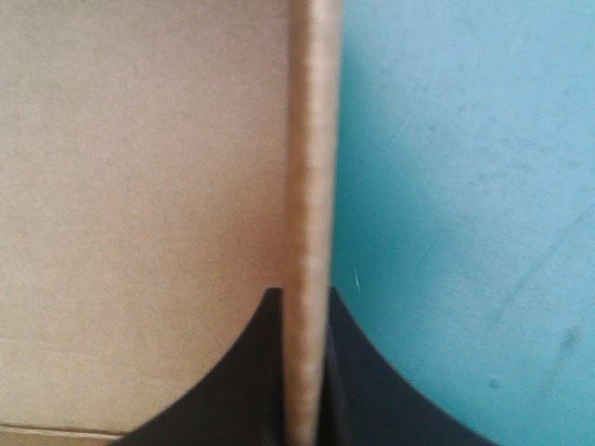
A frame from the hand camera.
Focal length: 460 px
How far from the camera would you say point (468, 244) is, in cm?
20.5

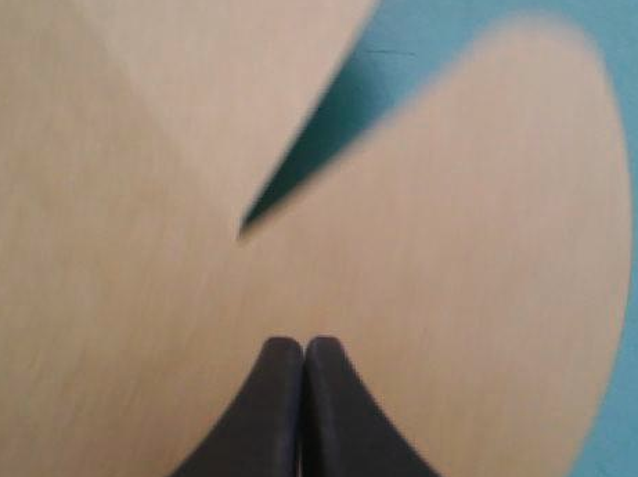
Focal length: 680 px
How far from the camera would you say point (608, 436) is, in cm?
21.8

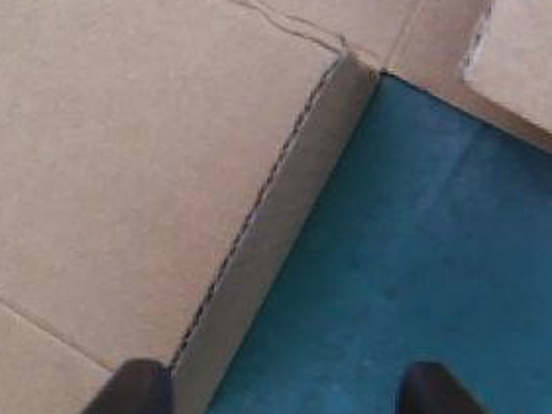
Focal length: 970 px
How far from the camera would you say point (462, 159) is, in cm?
23.4

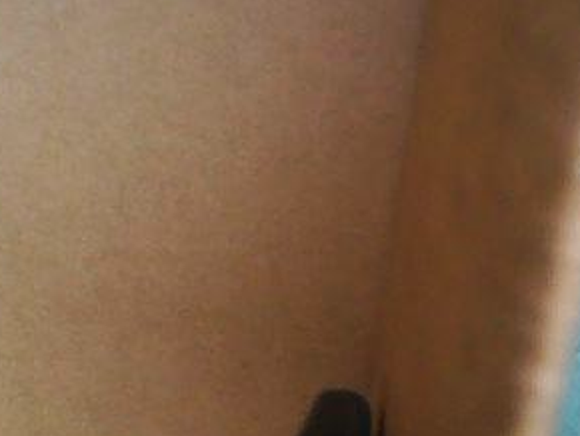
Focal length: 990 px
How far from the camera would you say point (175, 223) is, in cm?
16.6

